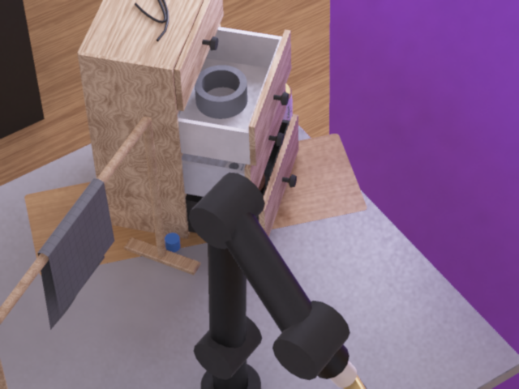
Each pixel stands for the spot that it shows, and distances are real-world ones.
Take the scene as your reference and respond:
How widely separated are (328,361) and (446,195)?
43.61 inches

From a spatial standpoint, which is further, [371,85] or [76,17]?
[76,17]

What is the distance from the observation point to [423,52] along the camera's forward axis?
3.394 metres

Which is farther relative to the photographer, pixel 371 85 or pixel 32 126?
pixel 32 126

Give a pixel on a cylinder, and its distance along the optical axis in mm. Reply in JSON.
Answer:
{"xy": [172, 242], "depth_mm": 3265}

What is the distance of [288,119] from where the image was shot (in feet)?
11.357

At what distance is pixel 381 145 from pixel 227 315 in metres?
1.067

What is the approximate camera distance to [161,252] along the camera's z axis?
10.653 ft

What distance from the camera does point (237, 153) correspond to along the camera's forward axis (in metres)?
3.094

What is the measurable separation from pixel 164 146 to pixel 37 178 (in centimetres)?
43.3

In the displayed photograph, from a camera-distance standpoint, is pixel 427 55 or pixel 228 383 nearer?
pixel 228 383

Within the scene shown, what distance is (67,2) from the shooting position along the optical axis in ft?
16.426

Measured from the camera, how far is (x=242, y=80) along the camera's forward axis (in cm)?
319.2

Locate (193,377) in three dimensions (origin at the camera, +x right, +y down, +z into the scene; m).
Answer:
(-0.126, 0.348, 3.072)

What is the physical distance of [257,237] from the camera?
2593 millimetres

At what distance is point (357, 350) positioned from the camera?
3.104 metres

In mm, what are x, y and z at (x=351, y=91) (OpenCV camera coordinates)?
(215, -242, 3774)

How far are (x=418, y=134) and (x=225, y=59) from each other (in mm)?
527
